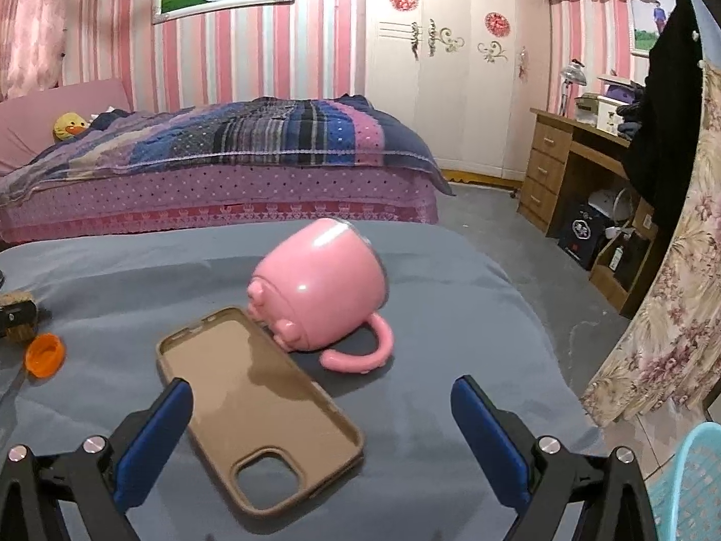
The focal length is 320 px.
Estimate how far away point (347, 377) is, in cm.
19.6
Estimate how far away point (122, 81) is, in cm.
218.6
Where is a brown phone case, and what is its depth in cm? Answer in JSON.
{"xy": [257, 406], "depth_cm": 17.4}
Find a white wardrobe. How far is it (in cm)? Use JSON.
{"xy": [463, 74], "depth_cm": 178.3}
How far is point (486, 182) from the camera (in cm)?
224.6
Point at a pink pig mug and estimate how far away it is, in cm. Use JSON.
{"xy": [323, 283], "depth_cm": 18.5}
